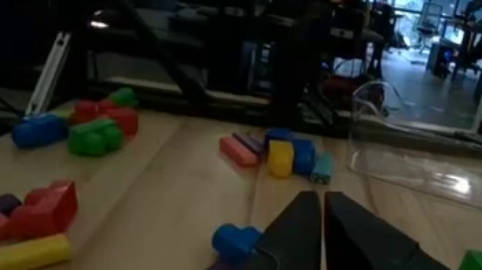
Would the horizontal pixel coordinate of the centre be larger than that of the red block at column 43, row 219?
a) yes b) no
a
A scan reads the image's pixels row by row starting from the bottom. Which does it reach first, the red block at column 43, row 219 or the green block at column 98, row 135?
a) the red block b) the green block
a
For an observer way out past the green block at column 98, row 135 and the red block at column 43, row 219, facing the camera, which would be the foreground object, the green block at column 98, row 135 or the red block at column 43, row 219?
a) the green block b) the red block
a
